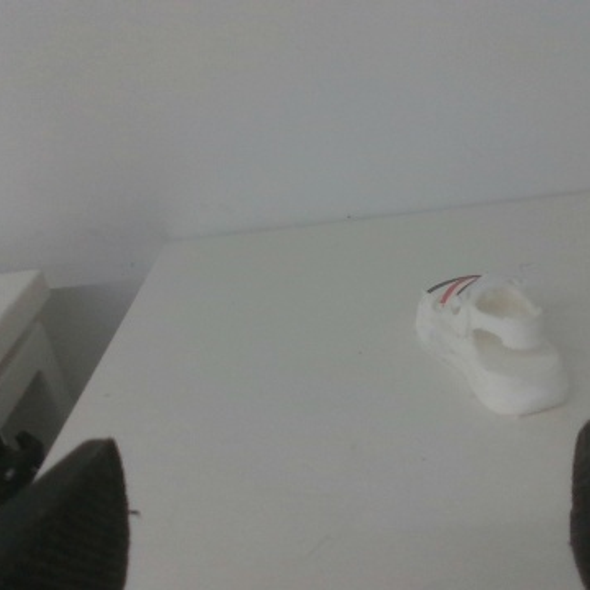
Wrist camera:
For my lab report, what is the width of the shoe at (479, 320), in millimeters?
53 millimeters.
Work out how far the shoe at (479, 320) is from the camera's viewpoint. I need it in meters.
0.381 meters.
